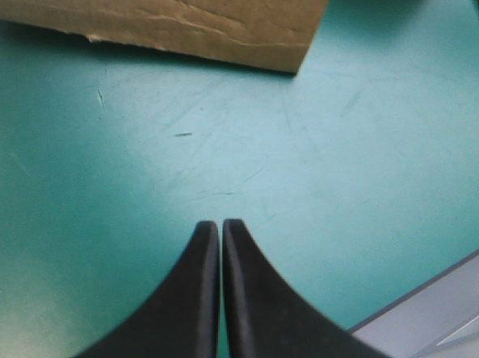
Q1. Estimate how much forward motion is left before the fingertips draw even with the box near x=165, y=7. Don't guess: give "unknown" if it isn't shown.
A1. 4.3 in

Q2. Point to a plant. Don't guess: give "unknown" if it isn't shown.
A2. unknown

